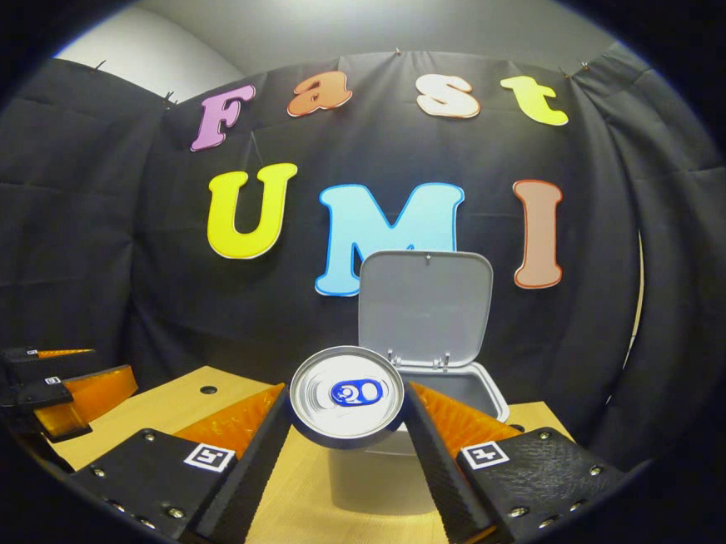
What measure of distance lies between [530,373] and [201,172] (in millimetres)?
1233

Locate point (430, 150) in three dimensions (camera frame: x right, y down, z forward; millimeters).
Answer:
(172, -345, 584)

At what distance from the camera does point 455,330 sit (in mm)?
361

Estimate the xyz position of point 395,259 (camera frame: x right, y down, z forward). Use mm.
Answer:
(46, -19, 363)

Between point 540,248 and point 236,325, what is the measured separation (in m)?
0.857

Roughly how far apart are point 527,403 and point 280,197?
38.37 inches

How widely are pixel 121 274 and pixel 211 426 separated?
1.075m

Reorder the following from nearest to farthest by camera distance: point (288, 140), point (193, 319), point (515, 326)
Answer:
1. point (515, 326)
2. point (288, 140)
3. point (193, 319)

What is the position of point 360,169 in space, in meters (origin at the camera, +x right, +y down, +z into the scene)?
(-0.002, -0.291, 0.615)

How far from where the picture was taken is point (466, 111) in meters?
0.570

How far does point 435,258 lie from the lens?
13.84 inches

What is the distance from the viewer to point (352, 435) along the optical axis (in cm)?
10.4

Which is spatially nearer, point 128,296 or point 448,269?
point 448,269

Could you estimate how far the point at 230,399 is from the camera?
56.3cm

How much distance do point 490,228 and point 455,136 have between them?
28.7cm

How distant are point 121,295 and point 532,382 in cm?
143.4

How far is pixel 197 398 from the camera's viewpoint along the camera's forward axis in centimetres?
53.1

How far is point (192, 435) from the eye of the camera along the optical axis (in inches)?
2.66

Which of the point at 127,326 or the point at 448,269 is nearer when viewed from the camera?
the point at 448,269

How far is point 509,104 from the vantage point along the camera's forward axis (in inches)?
21.32

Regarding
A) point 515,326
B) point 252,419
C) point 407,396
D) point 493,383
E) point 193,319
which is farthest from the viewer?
point 193,319

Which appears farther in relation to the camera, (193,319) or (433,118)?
(193,319)

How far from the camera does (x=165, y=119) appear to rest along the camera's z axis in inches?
30.27
